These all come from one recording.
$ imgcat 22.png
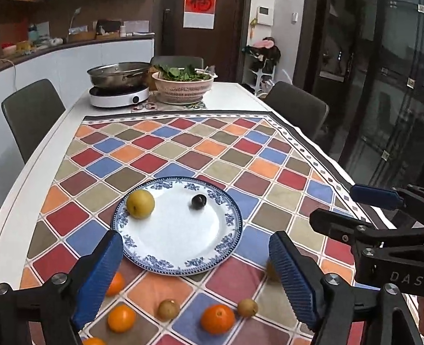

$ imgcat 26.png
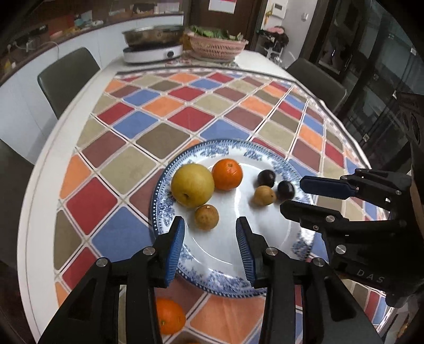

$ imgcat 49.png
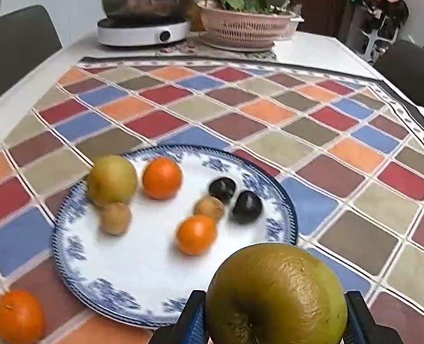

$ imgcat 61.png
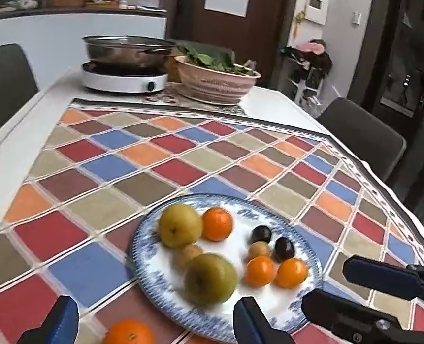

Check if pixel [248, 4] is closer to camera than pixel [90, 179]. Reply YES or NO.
NO.
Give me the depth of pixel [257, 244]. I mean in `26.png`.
8.8cm.
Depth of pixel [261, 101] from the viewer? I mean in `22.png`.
Its depth is about 101.0cm.
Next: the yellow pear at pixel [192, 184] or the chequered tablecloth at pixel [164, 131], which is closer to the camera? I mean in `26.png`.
The yellow pear, I think.
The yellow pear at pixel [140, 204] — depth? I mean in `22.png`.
Estimated at 35.0cm.
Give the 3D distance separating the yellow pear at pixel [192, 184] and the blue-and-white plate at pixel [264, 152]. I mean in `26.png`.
They're about 14.2cm apart.
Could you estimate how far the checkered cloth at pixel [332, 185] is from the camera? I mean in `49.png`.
About 34.8cm.
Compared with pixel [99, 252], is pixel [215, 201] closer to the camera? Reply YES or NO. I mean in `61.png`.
NO.
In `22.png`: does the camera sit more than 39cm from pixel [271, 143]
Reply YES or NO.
YES.
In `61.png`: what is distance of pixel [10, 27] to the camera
127.4cm.
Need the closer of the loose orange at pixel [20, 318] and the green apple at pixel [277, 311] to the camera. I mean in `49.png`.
Pretty sure it's the green apple.
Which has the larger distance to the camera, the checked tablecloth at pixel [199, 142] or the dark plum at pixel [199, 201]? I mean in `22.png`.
Farther: the checked tablecloth
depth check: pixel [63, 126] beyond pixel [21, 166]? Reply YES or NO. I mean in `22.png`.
NO.
